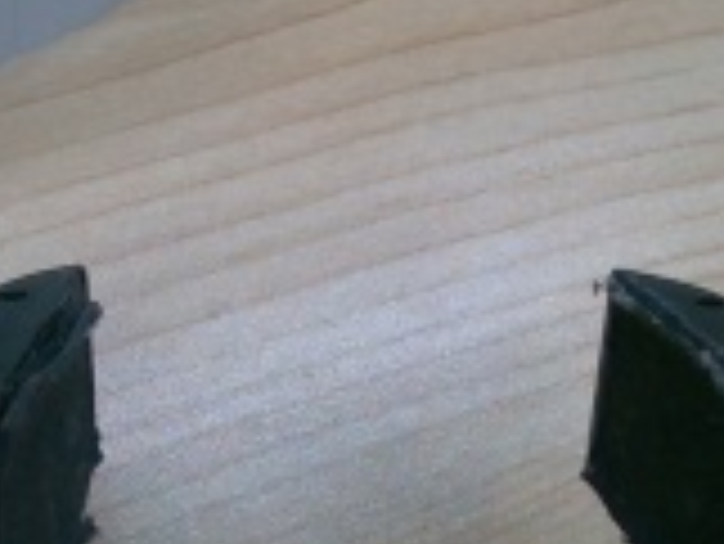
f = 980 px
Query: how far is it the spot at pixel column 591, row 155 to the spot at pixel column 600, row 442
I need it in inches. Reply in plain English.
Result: Estimated: 2.2 inches.
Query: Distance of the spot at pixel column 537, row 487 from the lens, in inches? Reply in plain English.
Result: Close to 4.9 inches.
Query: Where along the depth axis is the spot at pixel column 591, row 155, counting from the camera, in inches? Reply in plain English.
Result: 6.3 inches from the camera.
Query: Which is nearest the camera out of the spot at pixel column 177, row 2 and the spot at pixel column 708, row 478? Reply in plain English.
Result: Closer: the spot at pixel column 708, row 478
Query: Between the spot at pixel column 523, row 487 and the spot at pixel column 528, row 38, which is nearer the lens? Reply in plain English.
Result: The spot at pixel column 523, row 487, I think.
